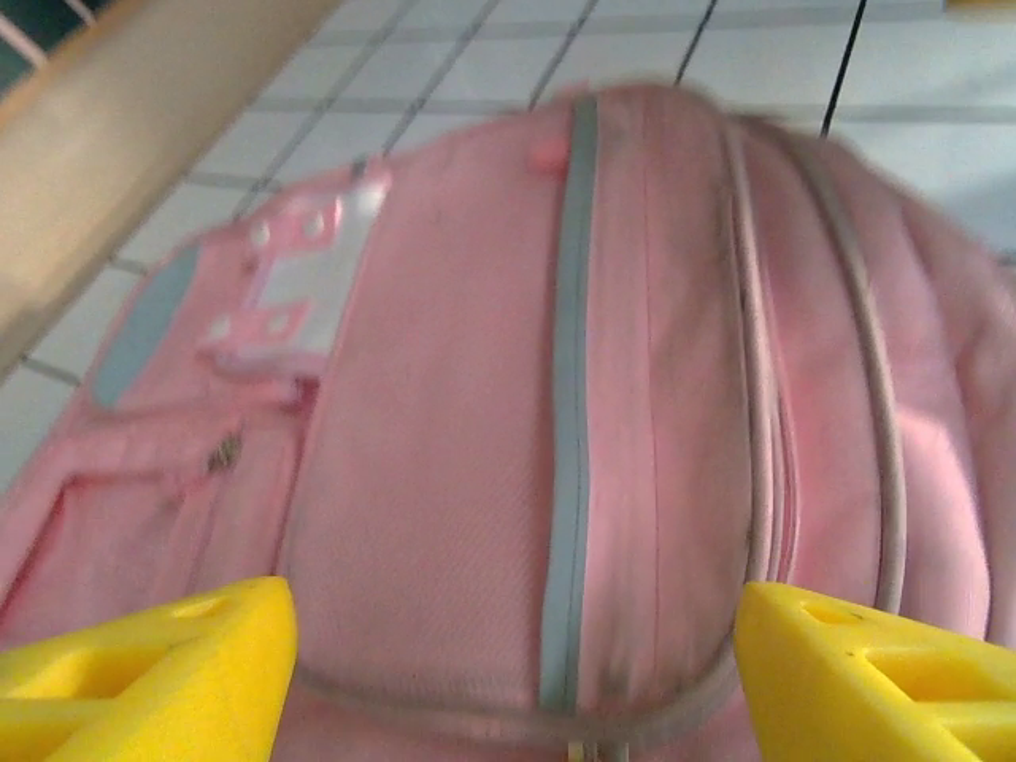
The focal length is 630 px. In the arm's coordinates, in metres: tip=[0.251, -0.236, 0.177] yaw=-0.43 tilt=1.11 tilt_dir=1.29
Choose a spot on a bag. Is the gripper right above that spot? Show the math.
Bag: pixel (588, 364)
Going straight down, the gripper lands at: (590, 688)
Gap right in the image ≈ 0.008 m
Gap up in the image ≈ 0.083 m
Image right, in the arm's axes = (cos(yaw), sin(yaw)) = (cos(-0.43), sin(-0.43)) = (0.909, -0.417)
Image up, in the arm's axes = (-sin(yaw), cos(yaw)) = (0.417, 0.909)
Move = gap right × image right + gap up × image up = 0.008 × (0.909, -0.417) + 0.083 × (0.417, 0.909) = (0.042, 0.072) m
Target = tip + move = (0.251, -0.236) + (0.042, 0.072) = (0.293, -0.164) m
Length of the move = √(0.042² + 0.072²) = 0.083 m
Lined up (within 0.02 m)? 0.083 ≥ 0.02, so no
